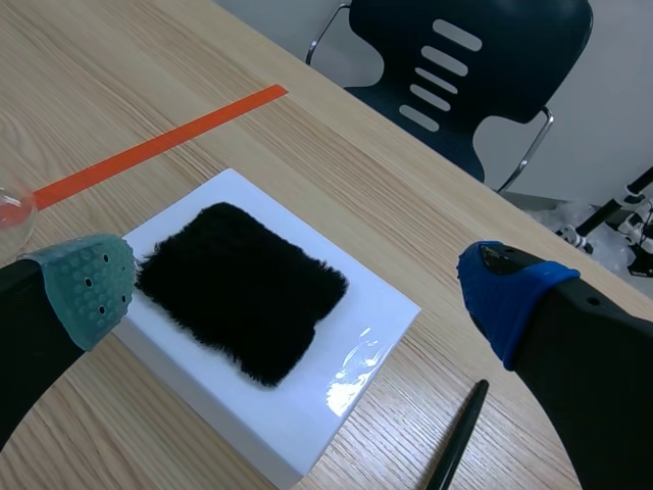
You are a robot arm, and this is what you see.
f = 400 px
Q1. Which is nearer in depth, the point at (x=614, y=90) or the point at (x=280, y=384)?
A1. the point at (x=280, y=384)

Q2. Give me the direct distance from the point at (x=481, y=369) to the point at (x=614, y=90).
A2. approximately 1261 mm

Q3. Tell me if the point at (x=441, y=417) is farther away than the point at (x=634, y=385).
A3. yes

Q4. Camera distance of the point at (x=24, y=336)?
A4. approximately 78 mm

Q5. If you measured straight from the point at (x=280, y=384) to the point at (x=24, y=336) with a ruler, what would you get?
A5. approximately 125 mm

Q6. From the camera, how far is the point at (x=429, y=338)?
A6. approximately 313 mm

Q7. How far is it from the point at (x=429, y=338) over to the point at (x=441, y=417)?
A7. approximately 59 mm

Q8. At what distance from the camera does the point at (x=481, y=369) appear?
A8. approximately 307 mm

